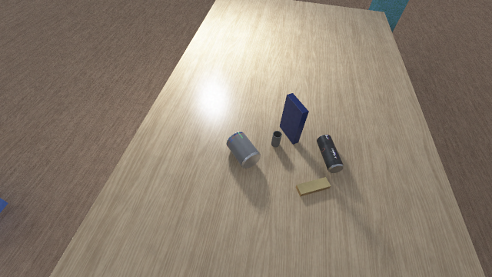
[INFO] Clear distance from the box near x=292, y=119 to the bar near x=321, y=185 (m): 0.163
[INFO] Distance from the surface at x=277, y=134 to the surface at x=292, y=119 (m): 0.077
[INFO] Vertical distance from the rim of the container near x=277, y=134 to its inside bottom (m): 0.053
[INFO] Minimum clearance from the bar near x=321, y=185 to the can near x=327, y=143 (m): 0.026
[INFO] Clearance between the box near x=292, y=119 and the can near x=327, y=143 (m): 0.062
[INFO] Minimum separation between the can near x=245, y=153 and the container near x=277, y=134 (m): 0.079
